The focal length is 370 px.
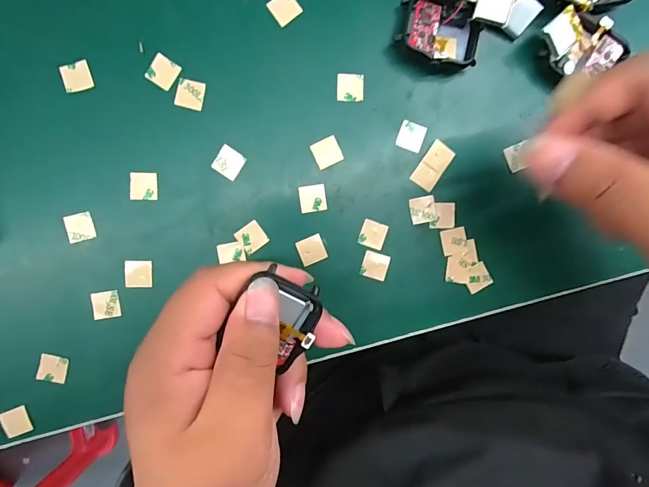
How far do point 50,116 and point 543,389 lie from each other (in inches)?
14.76

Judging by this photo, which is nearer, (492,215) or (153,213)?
(153,213)

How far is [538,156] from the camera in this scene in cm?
15.8

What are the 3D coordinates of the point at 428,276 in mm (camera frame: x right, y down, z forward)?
(63, 20, 231)

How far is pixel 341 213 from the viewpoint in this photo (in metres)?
0.222

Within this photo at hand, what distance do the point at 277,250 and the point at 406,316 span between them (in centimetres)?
8.8

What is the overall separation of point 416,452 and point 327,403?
0.212 ft

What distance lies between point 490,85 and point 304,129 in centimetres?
11.5

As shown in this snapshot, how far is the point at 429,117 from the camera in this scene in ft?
0.741

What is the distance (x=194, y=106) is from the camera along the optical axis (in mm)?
206

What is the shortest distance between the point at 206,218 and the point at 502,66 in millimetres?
198

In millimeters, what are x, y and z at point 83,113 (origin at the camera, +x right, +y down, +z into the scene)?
(-135, -73, 199)

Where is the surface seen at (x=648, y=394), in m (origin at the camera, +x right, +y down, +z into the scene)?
(0.246, 0.115, 0.302)

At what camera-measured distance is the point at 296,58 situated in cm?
21.4

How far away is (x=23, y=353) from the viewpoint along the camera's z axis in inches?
7.84

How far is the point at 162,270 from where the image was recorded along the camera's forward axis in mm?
210

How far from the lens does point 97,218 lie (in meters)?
0.204

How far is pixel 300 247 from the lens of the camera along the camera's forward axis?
0.219 m

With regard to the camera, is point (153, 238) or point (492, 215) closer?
point (153, 238)

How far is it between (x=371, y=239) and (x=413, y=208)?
3.1cm
